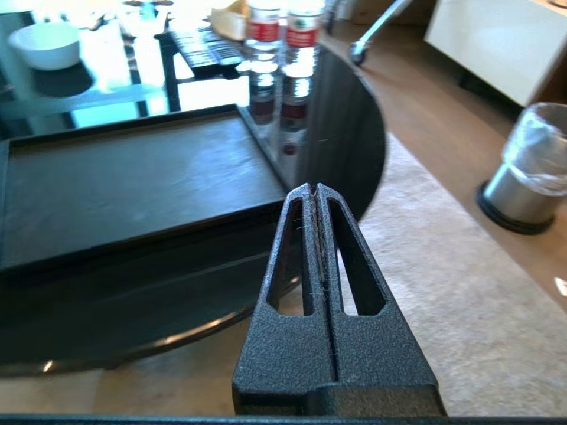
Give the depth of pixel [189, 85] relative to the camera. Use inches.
27.3
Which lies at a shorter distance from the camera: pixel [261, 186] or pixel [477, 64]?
pixel [261, 186]
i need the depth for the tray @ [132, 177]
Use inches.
20.1
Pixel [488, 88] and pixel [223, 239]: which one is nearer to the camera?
pixel [223, 239]
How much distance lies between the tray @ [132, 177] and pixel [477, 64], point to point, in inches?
60.8
